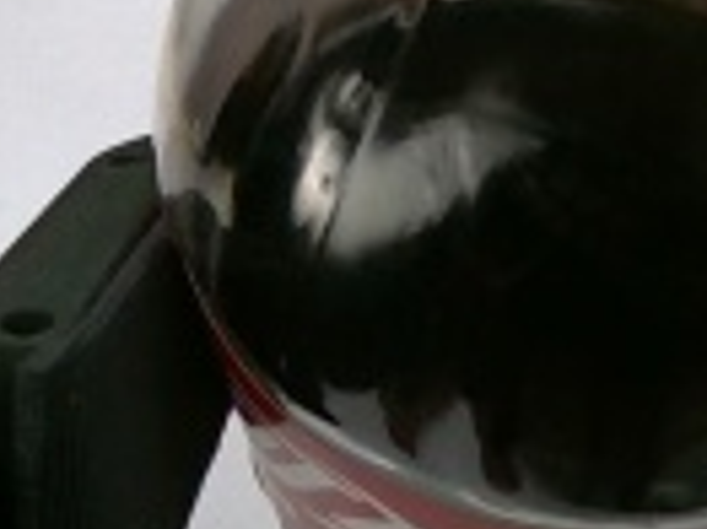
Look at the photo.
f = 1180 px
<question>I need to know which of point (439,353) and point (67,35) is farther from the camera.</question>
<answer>Point (67,35)</answer>
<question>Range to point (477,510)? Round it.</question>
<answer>Around 7 cm</answer>
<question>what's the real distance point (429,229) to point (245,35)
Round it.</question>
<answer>Around 2 cm</answer>
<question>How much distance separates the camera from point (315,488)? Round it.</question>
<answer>Around 8 cm</answer>
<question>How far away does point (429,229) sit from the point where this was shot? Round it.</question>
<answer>Around 7 cm</answer>
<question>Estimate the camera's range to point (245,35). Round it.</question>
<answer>Around 8 cm</answer>
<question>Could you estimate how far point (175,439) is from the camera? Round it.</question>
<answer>Around 9 cm</answer>
